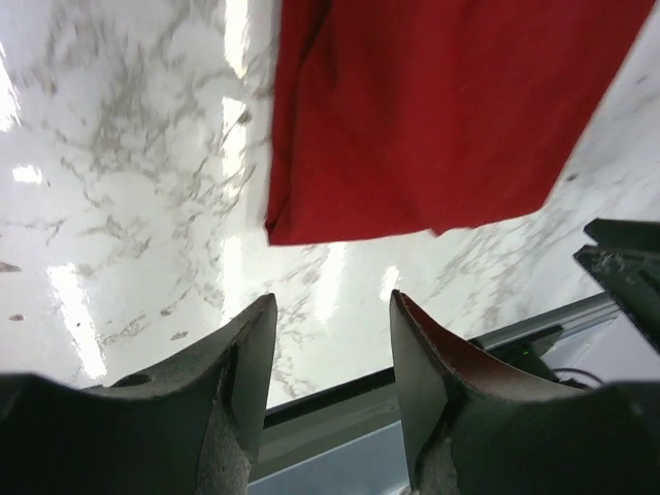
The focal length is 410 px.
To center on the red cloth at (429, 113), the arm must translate right.
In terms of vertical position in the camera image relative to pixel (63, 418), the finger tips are further up.
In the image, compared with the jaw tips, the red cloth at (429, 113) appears higher.
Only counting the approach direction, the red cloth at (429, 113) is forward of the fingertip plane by 0.09 metres.
